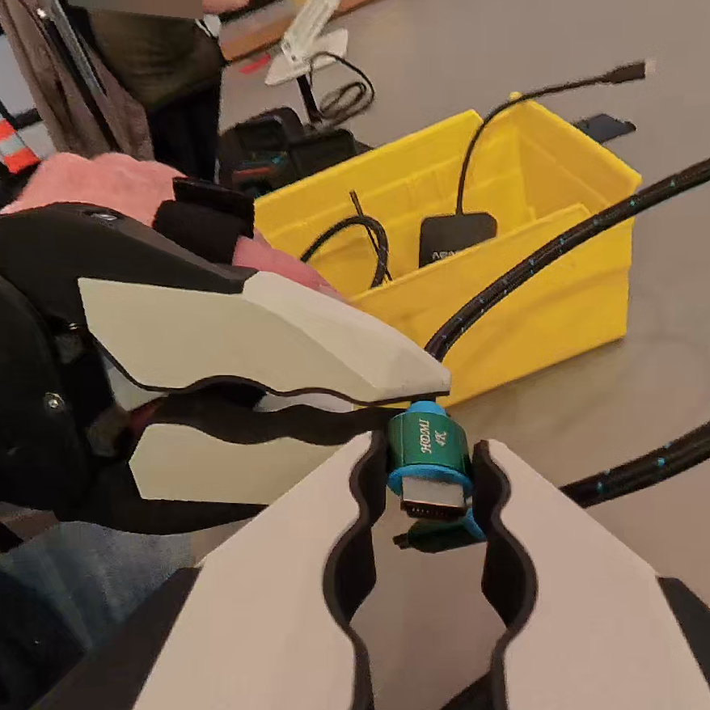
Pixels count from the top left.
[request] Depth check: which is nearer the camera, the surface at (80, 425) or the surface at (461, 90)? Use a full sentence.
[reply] For the surface at (80, 425) versus the surface at (461, 90), closer to the camera is the surface at (80, 425).
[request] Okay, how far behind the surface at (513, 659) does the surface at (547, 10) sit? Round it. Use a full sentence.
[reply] Taking the surface at (513, 659) as the reference, the surface at (547, 10) is farther away by 109 centimetres.
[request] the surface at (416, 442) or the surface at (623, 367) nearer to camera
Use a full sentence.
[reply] In the depth comparison of the surface at (416, 442) and the surface at (623, 367), the closer one is the surface at (416, 442).
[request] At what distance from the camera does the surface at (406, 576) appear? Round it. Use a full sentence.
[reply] From the look of it, the surface at (406, 576) is 33 centimetres from the camera.
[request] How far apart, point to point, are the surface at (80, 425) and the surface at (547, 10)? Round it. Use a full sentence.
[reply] Measured in 3D, the distance from the surface at (80, 425) to the surface at (547, 10) is 118 centimetres.
